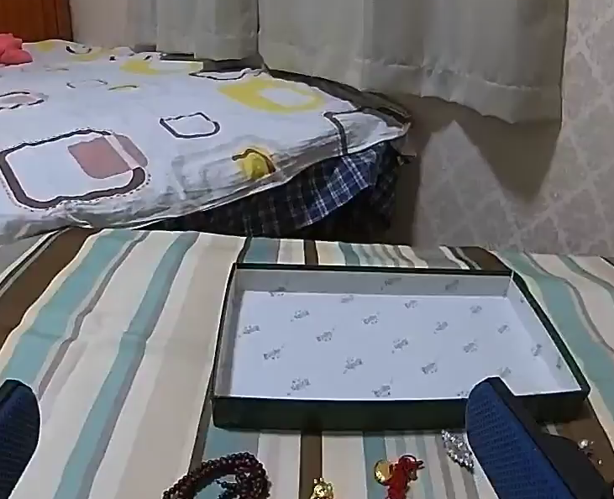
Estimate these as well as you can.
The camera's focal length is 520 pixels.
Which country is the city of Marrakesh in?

Marrakesh is in Morocco.

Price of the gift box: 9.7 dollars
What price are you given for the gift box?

The gift box is priced at 9.7 dollars.

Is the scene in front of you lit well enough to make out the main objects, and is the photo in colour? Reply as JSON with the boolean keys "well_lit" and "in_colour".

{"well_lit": true, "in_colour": true}

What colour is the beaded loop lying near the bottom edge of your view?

Dark reddish-brown

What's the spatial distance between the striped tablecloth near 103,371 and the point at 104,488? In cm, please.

Roughly 13.4 cm

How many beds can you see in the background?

There is one bed in the background.

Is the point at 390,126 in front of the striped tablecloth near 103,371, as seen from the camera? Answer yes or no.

No

